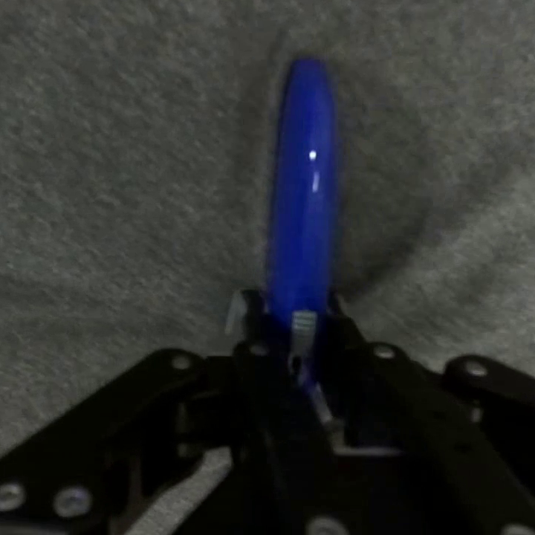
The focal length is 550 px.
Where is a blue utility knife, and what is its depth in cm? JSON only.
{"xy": [305, 186], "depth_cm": 13.6}
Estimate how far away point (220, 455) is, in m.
0.201
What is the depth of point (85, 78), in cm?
14.8
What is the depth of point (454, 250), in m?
0.173
